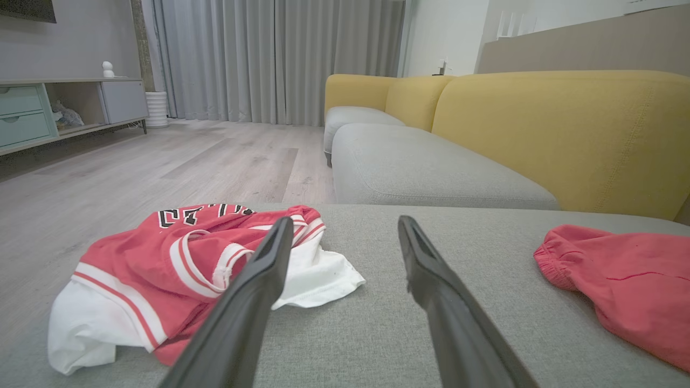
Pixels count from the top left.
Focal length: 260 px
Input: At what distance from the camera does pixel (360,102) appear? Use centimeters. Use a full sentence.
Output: The camera sees pixel (360,102) at a depth of 287.6 cm.
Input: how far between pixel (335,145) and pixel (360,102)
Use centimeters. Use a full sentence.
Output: The distance of pixel (335,145) from pixel (360,102) is about 171.2 cm.
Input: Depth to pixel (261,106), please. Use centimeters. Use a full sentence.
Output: Seen from the camera, pixel (261,106) lies at a depth of 358.2 cm.
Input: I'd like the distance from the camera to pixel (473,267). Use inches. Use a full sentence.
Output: In camera coordinates, pixel (473,267) has a depth of 11.8 in.
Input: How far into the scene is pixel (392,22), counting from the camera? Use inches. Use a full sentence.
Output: From the lens, pixel (392,22) is about 130.5 in away.
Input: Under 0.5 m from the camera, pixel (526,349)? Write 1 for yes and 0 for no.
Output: 1
